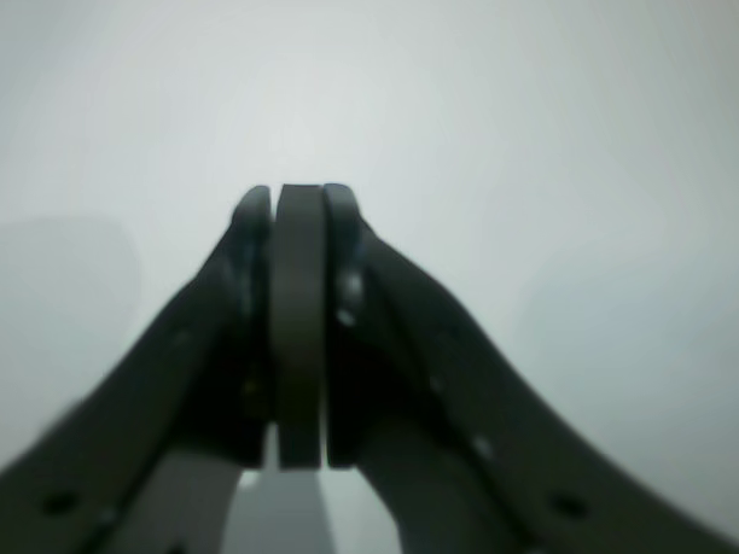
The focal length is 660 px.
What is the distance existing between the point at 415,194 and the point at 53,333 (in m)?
0.095

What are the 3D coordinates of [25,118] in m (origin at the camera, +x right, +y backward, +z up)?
(-0.080, -0.152, 0.037)

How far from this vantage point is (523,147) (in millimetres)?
178

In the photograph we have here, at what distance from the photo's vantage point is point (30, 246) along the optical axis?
153 millimetres

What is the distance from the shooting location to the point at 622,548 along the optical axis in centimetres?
5.3

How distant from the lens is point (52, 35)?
0.153 metres

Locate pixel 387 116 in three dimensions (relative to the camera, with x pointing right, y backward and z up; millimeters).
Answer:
(4, -170, 41)

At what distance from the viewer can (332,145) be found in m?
0.167

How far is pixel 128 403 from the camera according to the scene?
69 mm

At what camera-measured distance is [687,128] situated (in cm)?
18.9

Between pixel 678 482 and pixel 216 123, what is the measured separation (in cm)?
16.0

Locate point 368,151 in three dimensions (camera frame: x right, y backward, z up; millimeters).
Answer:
(0, -169, 32)

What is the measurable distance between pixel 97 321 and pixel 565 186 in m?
0.126

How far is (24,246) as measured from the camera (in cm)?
15.3

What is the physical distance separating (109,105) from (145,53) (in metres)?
0.015

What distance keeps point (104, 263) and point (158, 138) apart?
0.033 meters

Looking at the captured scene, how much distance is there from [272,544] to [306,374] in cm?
9.6

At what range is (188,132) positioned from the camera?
6.30 inches
